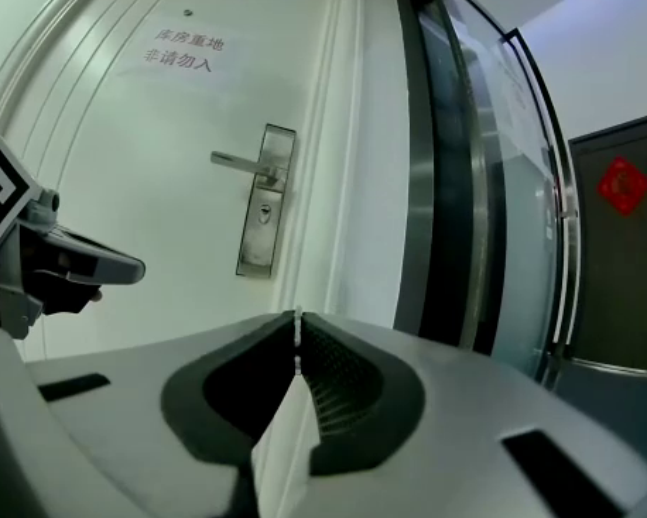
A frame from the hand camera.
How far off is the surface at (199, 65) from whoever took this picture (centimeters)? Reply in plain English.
The surface at (199, 65) lies at roughly 31.5 cm from the camera.
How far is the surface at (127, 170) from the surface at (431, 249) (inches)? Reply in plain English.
The surface at (431, 249) lies at a distance from the surface at (127, 170) of about 26.8 in.
